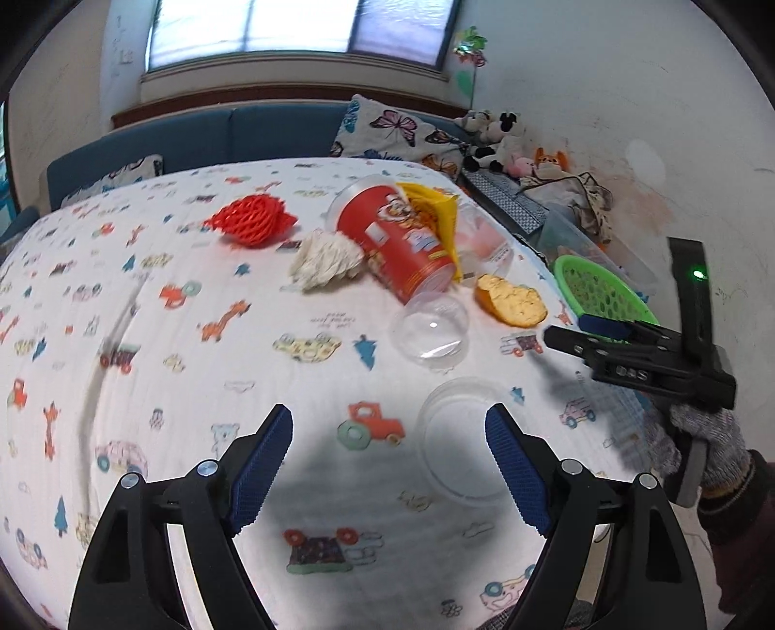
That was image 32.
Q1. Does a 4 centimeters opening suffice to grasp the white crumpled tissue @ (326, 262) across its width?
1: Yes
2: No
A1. 2

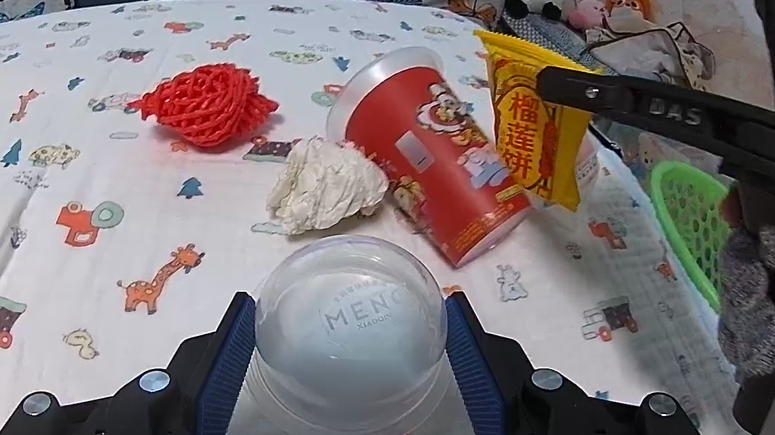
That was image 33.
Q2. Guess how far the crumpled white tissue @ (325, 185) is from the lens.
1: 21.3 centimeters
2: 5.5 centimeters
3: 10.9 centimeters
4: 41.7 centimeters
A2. 1

